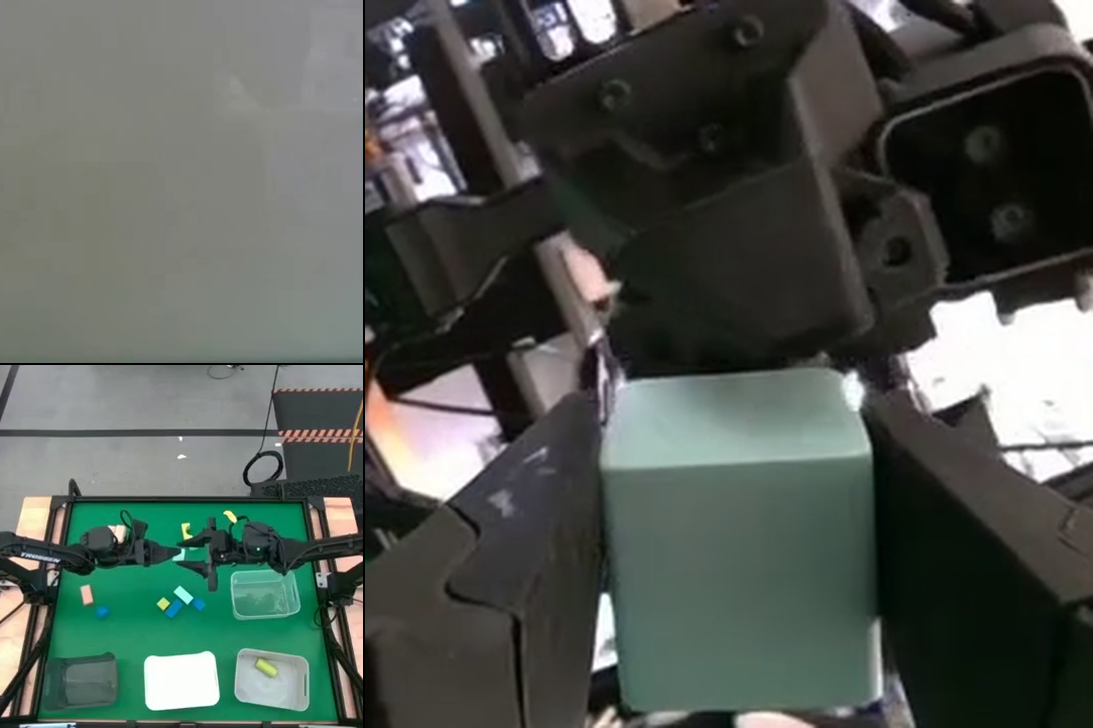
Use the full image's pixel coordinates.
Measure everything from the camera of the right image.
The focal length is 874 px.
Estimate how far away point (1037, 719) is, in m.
0.06
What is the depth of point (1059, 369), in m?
3.69
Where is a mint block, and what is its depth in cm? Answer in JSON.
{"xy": [731, 539], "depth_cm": 9.1}
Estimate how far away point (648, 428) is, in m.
0.10
